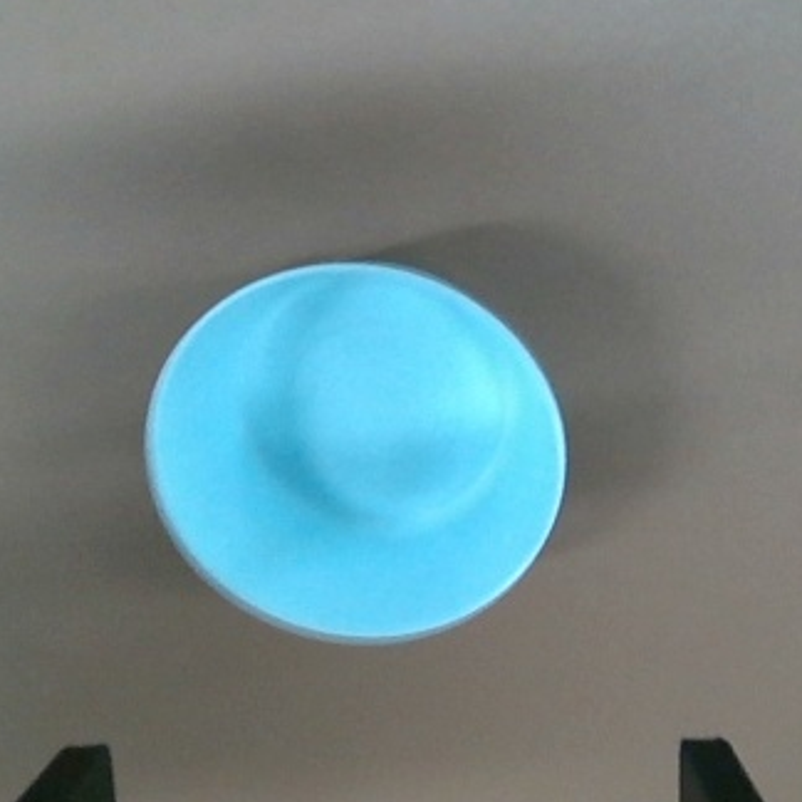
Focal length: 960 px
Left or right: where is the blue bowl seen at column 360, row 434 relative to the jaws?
Left.

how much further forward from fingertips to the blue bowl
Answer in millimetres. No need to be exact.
171 mm.

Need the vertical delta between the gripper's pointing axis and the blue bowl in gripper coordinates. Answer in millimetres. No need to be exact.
33 mm up.

